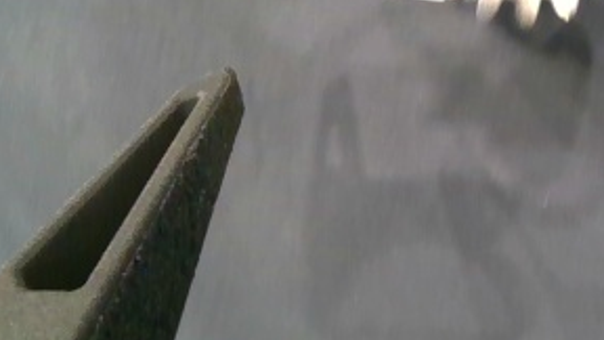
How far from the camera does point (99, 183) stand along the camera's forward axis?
10.1cm

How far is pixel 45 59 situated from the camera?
225 mm

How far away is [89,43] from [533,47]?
0.438 feet

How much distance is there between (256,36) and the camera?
0.208 meters

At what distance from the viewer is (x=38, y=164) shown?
0.757ft

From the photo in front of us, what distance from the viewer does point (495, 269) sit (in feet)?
0.662

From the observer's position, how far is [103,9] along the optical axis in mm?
218

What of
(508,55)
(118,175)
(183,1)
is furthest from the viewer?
(183,1)

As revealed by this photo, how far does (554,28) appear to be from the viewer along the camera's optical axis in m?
0.186

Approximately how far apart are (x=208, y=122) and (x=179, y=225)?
0.061ft

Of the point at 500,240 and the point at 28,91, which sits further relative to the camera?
the point at 28,91

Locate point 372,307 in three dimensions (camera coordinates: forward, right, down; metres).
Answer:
(0.212, 0.022, 0.042)

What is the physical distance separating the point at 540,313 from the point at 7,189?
16.9cm

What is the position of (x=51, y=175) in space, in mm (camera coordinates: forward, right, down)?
(230, -75, 1)

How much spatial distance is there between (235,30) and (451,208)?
0.084 metres

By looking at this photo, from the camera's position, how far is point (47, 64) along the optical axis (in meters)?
0.225

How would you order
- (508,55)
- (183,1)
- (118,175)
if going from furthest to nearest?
(183,1), (508,55), (118,175)

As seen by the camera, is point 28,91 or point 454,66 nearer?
point 454,66

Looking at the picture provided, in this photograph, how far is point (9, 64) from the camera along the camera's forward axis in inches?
8.97

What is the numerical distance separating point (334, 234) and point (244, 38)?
0.065 m

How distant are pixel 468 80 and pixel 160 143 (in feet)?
0.369

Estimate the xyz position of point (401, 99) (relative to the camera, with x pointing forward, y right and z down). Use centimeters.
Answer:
(20.1, 3.0, -2.1)
